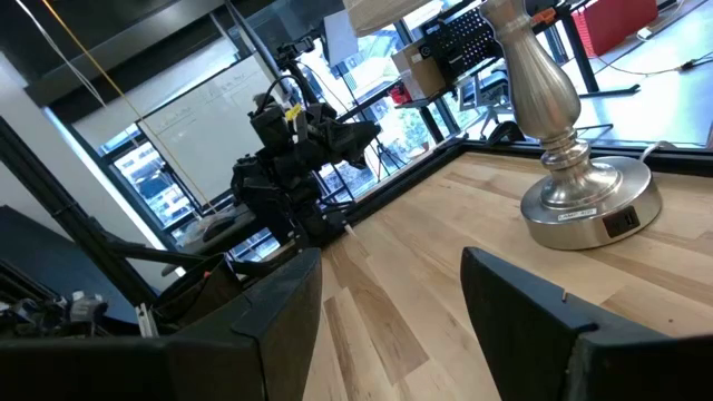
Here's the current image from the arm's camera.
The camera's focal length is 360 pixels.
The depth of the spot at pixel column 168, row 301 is 650 millimetres.
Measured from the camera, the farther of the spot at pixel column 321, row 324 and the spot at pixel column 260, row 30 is the spot at pixel column 260, row 30.
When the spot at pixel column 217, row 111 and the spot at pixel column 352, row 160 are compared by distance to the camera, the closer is the spot at pixel column 352, row 160.
